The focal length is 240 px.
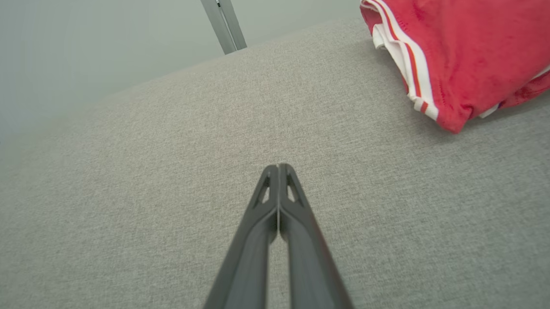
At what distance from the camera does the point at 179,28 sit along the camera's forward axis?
609 millimetres

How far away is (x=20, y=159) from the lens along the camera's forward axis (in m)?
0.338

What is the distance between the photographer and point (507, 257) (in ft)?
0.408

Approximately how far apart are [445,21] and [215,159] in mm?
226

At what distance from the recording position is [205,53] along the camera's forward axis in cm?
65.9

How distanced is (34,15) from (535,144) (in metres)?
0.939

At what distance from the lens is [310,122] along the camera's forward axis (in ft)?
0.706

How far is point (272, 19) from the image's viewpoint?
623 mm

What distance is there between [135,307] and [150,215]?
67mm

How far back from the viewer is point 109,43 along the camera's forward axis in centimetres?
61.5

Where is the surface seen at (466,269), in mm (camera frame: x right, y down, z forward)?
(102, 61, 125)

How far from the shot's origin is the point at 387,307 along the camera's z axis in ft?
0.407

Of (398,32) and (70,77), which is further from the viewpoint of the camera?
(70,77)

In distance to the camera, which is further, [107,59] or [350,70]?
[107,59]

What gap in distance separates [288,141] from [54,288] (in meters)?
0.223

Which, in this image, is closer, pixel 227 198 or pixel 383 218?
pixel 383 218

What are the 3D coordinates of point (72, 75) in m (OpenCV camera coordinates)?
(-0.594, -0.233, 0.664)
